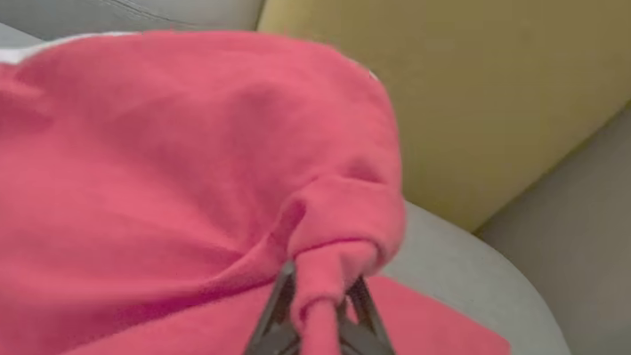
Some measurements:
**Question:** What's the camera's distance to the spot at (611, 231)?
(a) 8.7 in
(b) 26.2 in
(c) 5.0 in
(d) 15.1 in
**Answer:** (d) 15.1 in

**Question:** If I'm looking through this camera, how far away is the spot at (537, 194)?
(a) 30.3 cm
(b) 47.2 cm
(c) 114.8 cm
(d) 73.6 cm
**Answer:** (b) 47.2 cm

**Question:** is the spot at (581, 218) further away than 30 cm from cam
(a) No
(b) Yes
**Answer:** (b) Yes

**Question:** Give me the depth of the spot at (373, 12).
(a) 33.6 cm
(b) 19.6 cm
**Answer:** (a) 33.6 cm

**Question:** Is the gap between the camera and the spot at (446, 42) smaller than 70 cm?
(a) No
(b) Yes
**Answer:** (b) Yes

